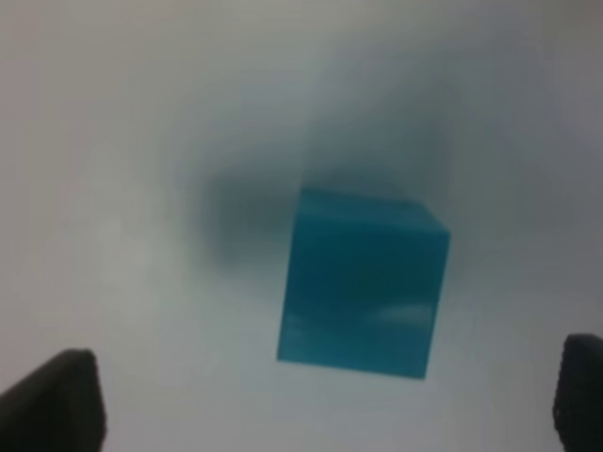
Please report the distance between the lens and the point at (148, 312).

19.1 cm

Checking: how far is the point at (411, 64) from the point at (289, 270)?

7.5 cm

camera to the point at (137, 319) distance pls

19.1 cm

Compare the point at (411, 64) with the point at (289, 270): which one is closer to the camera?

the point at (289, 270)

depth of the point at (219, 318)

19.0 cm

